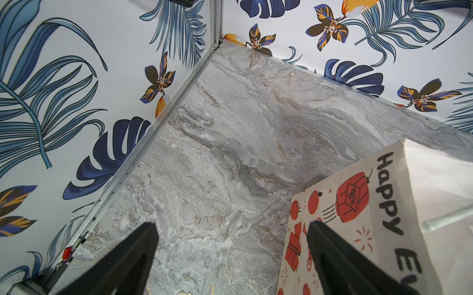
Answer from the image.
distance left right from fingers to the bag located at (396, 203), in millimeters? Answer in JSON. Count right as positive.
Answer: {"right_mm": 140}
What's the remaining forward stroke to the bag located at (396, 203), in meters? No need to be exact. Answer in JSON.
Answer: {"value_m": 0.04}
